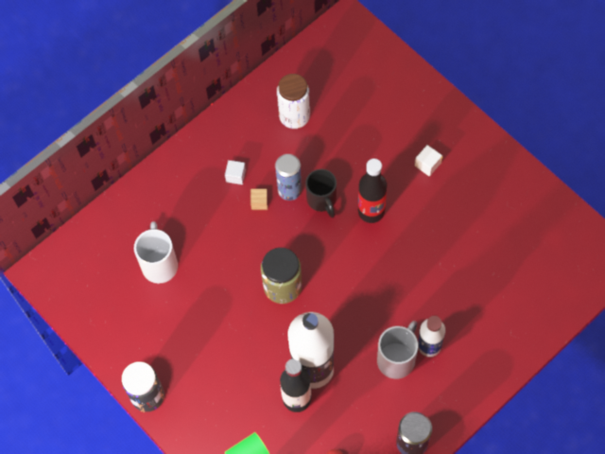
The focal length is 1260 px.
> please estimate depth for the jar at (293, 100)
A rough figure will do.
2.8m
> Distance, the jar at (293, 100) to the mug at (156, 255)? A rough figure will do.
0.5m
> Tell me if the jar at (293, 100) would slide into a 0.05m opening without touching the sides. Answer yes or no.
No
